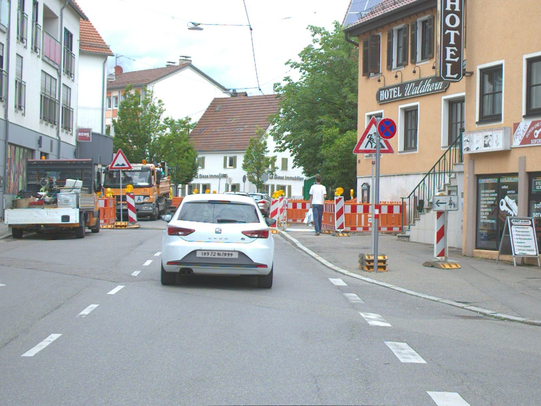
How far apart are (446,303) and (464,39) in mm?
11440

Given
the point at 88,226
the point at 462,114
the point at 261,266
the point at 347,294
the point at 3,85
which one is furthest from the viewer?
the point at 3,85

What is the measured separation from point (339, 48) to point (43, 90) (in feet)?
45.2

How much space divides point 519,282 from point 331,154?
97.4 ft

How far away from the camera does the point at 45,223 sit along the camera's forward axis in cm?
3197

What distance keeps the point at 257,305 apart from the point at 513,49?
12.7 m

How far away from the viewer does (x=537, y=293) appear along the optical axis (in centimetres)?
1920

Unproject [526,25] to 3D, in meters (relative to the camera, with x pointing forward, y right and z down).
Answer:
(25.59, 5.67, -3.90)

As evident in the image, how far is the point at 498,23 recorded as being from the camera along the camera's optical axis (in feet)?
88.0

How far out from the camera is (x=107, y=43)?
254ft

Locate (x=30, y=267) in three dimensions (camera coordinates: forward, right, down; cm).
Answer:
(2173, -448, 119)

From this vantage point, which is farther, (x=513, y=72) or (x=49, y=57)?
(x=49, y=57)

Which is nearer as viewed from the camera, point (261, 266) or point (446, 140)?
point (261, 266)

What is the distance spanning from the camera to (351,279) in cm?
2143

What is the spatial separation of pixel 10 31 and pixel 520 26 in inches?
925

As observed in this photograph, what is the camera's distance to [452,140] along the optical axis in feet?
116

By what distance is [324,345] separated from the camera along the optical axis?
37.7 ft

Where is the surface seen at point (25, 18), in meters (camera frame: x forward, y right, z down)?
(46.14, -9.72, -7.28)

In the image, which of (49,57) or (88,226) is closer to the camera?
(88,226)

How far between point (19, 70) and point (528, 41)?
24883mm

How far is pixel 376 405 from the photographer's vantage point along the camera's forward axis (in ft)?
27.3

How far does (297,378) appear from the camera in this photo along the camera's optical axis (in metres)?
9.42

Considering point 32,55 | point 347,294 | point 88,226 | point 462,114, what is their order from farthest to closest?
1. point 32,55
2. point 462,114
3. point 88,226
4. point 347,294
